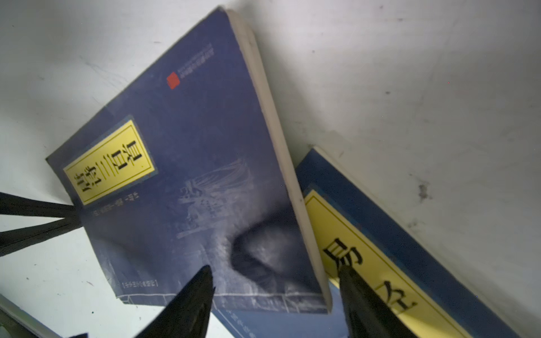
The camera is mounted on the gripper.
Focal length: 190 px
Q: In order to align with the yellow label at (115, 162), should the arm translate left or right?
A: To reach the yellow label at (115, 162), the hand has to go left.
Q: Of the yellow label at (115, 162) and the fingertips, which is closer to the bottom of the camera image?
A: The fingertips are nearer the bottom of the camera image than the yellow label at (115, 162).
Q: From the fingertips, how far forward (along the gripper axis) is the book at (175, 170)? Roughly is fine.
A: The remaining forward travel before the fingers are even with the book at (175, 170) is 29 mm.
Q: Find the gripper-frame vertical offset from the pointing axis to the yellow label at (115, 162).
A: The up/down move of the end effector in its own frame that lines it up with the yellow label at (115, 162) is 36 mm up.
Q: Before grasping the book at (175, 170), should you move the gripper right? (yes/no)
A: no
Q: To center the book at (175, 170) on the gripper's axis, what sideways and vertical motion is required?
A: To line the gripper up with the book at (175, 170) in its own frame, it should move 53 mm left and 41 mm up.
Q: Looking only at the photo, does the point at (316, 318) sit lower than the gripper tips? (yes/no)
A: Yes.
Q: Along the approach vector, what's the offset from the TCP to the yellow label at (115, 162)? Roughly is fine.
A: Moving straight along its axis, the tool tip reaches the level of the yellow label at (115, 162) after 47 mm.
